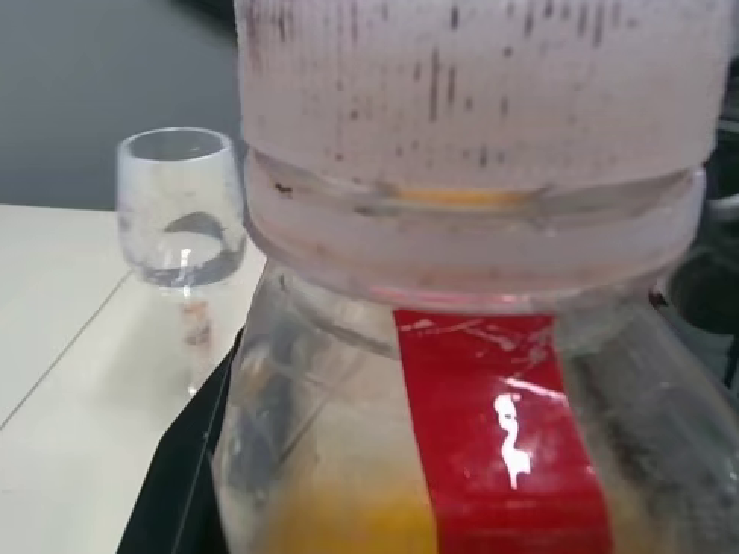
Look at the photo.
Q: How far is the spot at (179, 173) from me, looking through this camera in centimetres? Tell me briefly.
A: Roughly 30.4 cm.
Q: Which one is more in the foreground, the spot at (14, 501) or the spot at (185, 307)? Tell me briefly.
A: The spot at (14, 501), by the look of it.
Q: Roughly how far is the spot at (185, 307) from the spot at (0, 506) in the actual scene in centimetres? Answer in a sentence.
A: I get 14.0 cm.
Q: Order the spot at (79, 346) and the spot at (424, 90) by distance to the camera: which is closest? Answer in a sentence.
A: The spot at (424, 90) is closer.
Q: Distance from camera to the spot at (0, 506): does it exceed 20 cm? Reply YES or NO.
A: YES
